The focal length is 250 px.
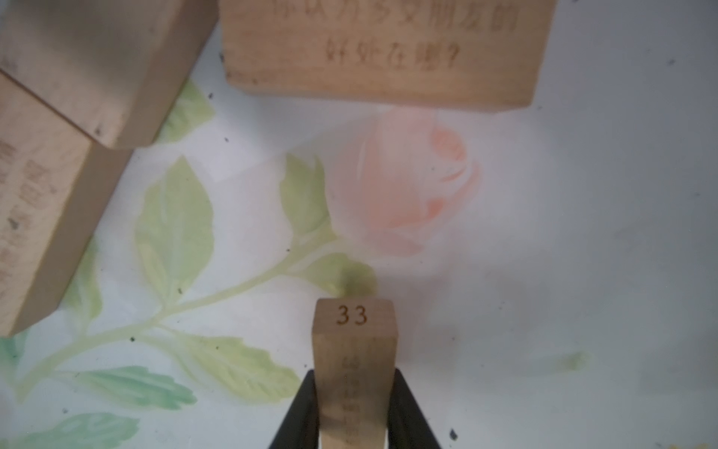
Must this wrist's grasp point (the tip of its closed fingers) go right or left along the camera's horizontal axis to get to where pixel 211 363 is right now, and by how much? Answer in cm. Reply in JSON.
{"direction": "left", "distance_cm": 6.1}

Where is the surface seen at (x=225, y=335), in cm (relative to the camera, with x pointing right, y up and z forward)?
(-5.2, -3.9, 10.4)

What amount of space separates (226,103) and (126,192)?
0.150 feet

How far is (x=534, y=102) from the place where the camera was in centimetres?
7.6

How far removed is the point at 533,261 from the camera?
0.093m

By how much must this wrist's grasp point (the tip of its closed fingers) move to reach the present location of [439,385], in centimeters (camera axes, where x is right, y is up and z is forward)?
(3.9, -1.3, 1.8)

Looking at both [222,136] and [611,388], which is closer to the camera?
[222,136]

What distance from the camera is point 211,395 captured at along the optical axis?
0.114 meters

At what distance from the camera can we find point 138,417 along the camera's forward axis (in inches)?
4.67

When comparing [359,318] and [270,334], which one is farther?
[270,334]

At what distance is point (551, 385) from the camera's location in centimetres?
11.3

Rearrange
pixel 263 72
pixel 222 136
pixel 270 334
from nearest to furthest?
pixel 263 72 < pixel 222 136 < pixel 270 334

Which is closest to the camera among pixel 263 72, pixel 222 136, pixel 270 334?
pixel 263 72

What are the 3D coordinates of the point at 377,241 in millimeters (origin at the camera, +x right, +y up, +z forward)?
(9, -2, 91)

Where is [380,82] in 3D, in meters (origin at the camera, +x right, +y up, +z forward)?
(0.007, 0.034, 0.060)

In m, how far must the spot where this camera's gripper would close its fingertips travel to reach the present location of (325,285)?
0.034

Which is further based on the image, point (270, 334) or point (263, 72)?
point (270, 334)

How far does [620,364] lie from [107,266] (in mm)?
213

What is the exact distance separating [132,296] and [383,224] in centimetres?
10.0

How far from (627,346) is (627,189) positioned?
0.219 feet

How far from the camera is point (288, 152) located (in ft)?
0.265

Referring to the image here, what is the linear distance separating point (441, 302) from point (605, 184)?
6.6 cm

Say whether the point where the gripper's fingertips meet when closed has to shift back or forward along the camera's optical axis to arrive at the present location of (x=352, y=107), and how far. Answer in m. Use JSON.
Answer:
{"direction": "back", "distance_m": 0.019}

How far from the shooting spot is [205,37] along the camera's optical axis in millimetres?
70

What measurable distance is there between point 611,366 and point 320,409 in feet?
0.417

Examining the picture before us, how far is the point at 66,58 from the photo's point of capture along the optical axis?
0.061 m

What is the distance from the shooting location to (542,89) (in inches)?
2.96
